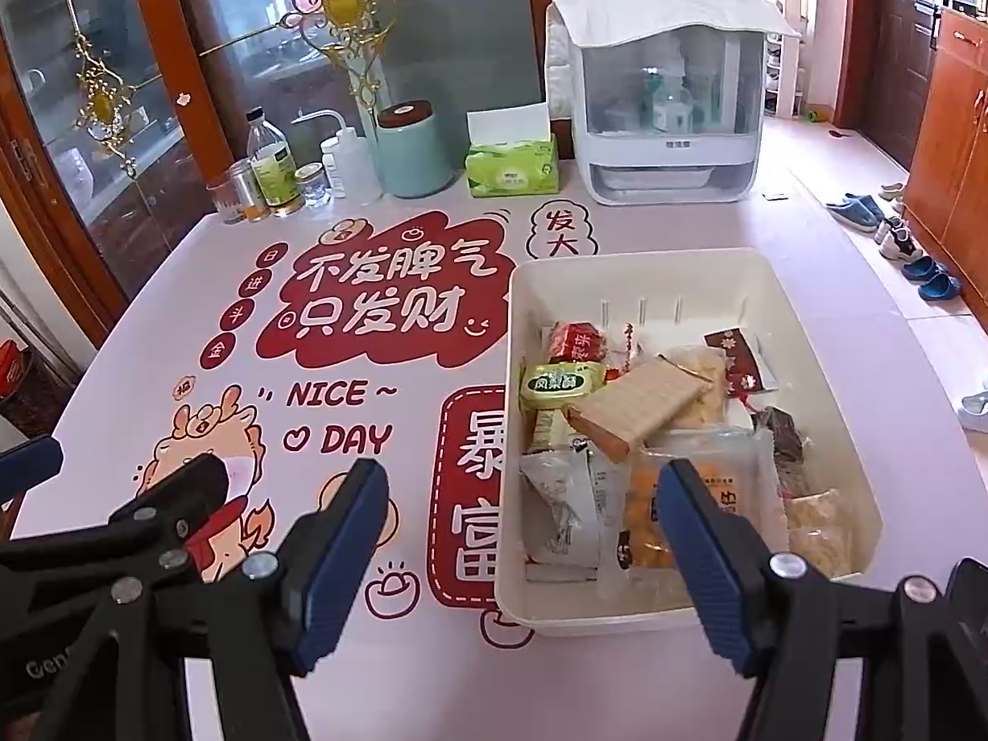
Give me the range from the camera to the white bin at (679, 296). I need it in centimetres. 46.1 centimetres
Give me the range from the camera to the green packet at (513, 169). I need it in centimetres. 66.8 centimetres
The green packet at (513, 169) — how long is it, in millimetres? 130 millimetres
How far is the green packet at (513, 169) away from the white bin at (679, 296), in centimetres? 33.0 centimetres
